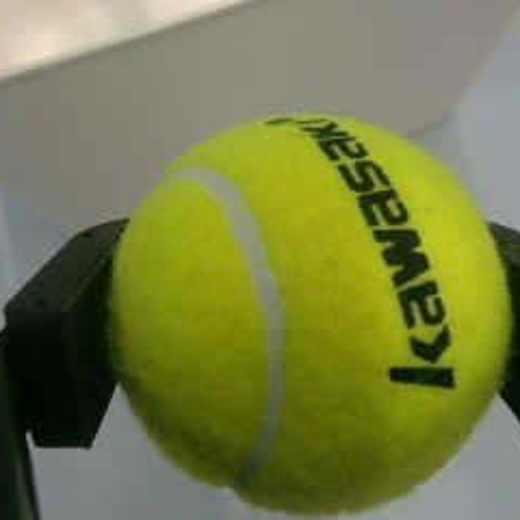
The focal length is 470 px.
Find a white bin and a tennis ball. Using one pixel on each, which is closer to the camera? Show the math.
White bin: at (96, 81), depth ≈ 14.2 cm
Tennis ball: at (313, 313), depth ≈ 6.3 cm
Compare the depths: 6.3 < 14.2
Closer: tennis ball
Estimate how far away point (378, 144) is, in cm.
7.7
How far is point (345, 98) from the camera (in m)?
0.205
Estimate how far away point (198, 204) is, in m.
0.072
